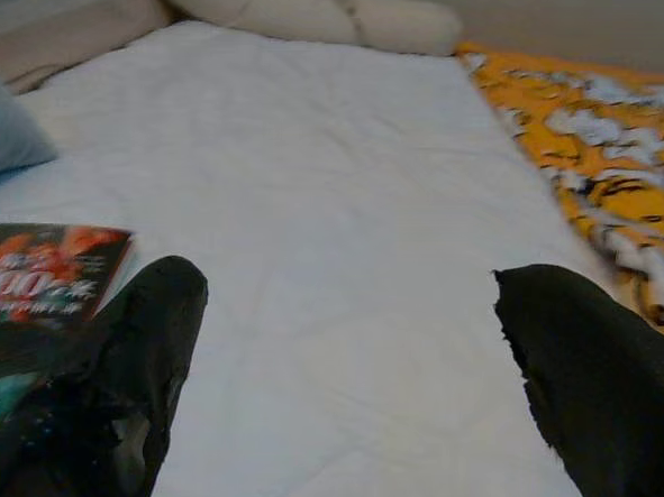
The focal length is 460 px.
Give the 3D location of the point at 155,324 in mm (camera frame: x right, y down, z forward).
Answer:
(-30, 13, 76)

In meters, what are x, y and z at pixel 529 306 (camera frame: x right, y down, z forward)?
(0.039, 0.012, 0.091)

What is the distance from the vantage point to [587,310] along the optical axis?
7.7 cm

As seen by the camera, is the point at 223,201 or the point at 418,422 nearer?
the point at 418,422

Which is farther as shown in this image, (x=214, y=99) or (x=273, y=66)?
(x=273, y=66)

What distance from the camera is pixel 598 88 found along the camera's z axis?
40.30 inches

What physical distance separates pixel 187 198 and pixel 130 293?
1.403 ft

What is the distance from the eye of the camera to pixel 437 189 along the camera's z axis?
0.576 m

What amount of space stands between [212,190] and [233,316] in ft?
0.634

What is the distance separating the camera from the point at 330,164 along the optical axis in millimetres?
592

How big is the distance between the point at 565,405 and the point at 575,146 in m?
0.750

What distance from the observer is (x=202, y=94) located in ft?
2.390

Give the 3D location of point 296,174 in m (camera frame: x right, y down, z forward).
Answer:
(-0.045, -0.090, 0.558)

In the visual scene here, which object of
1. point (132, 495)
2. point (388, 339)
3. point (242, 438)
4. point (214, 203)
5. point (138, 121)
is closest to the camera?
point (132, 495)

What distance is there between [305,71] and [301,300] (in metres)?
0.632

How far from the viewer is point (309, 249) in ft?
1.457

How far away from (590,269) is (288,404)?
1.149 ft

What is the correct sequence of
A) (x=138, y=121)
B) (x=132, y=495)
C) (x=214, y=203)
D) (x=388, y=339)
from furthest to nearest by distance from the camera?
(x=138, y=121) → (x=214, y=203) → (x=388, y=339) → (x=132, y=495)

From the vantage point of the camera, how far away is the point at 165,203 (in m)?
0.472

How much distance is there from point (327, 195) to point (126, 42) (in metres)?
0.645

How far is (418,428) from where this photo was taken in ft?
1.007

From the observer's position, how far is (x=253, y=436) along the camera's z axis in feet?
0.940

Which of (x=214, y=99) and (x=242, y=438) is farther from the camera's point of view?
(x=214, y=99)
